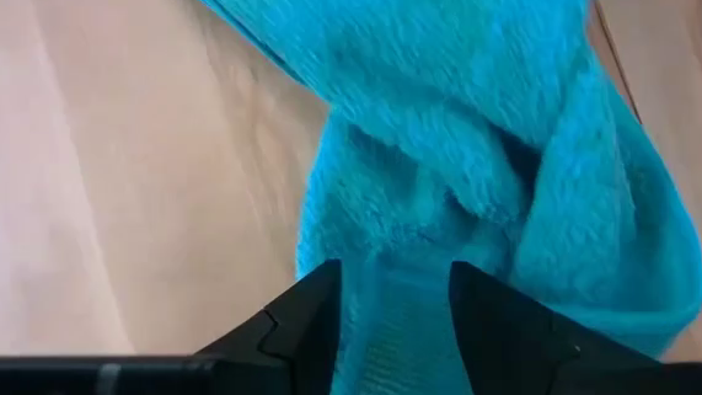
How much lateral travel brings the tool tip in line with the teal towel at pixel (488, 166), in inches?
0.8 to the right

